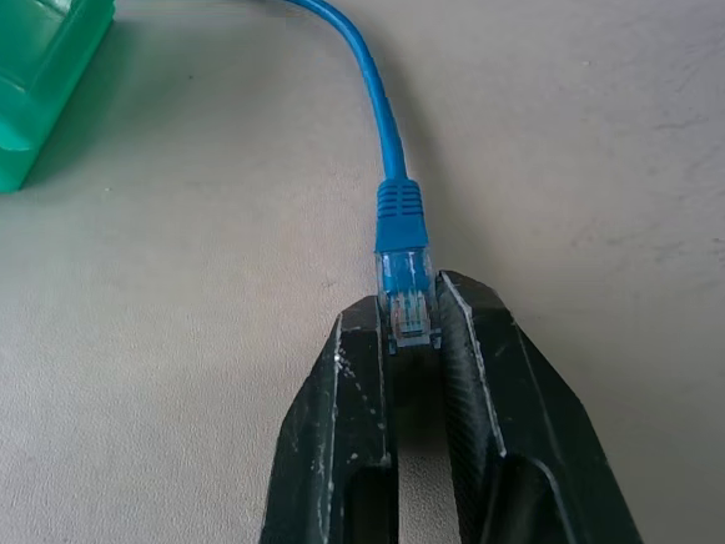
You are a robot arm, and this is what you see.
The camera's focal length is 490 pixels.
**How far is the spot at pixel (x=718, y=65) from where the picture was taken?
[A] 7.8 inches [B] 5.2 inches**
B

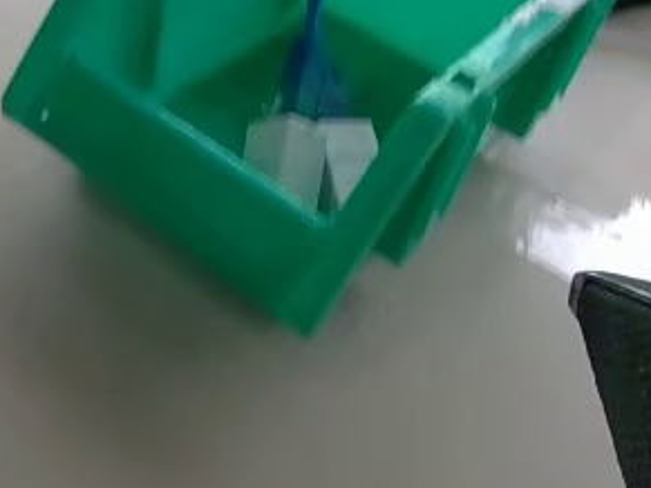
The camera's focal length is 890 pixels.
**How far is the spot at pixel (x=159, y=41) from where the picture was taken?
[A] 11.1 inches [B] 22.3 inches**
A

